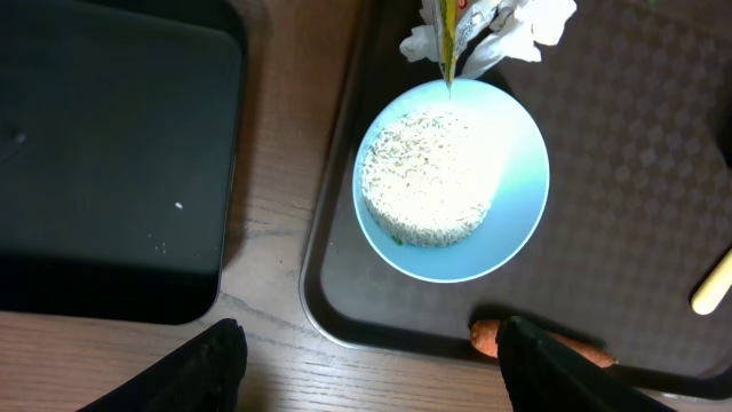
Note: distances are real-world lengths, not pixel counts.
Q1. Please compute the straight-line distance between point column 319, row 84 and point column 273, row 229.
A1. about 102 mm

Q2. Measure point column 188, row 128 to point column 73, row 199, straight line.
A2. about 85 mm

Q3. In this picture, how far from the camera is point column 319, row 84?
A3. about 243 mm

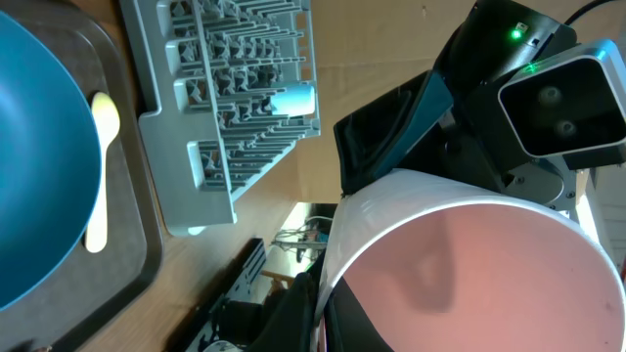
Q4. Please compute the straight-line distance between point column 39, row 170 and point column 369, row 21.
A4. about 760 mm

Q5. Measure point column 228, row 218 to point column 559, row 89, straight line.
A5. about 350 mm

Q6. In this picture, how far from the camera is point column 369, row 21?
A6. about 800 mm

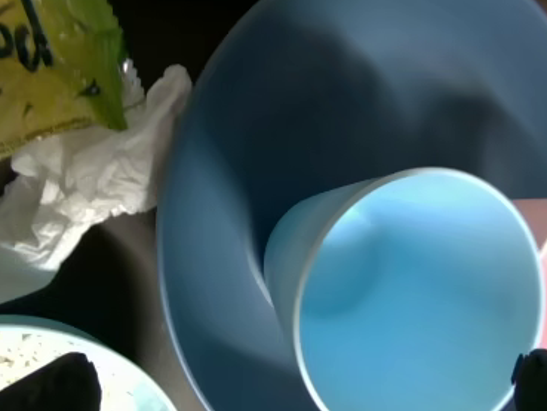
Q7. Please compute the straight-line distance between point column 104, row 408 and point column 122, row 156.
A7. about 99 mm

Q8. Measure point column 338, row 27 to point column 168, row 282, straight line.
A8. about 118 mm

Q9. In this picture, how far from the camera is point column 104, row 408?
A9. about 176 mm

